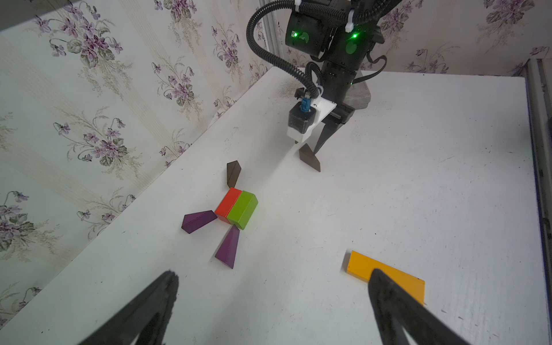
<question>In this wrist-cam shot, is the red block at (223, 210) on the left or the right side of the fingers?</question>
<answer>left</answer>
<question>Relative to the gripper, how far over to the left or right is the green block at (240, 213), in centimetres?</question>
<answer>left: 5.9 cm</answer>
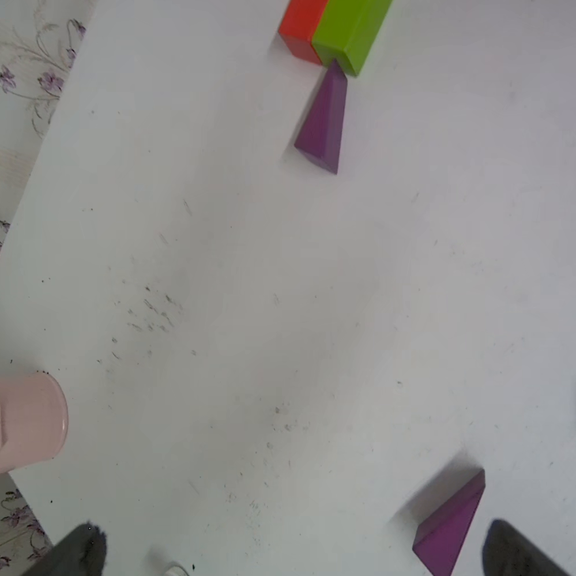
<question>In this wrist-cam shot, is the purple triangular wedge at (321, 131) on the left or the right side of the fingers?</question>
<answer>right</answer>
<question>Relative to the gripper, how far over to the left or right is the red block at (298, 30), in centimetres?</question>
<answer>right: 0.3 cm</answer>
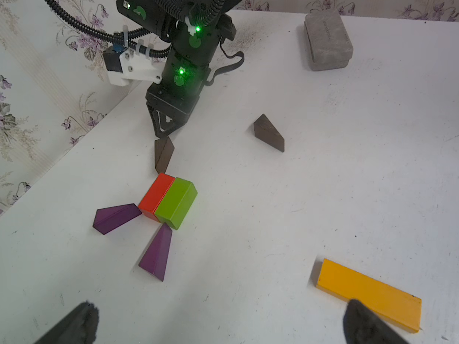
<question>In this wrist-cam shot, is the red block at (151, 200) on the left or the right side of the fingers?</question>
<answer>left</answer>
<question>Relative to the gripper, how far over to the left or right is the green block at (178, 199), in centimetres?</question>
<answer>left: 5.7 cm</answer>
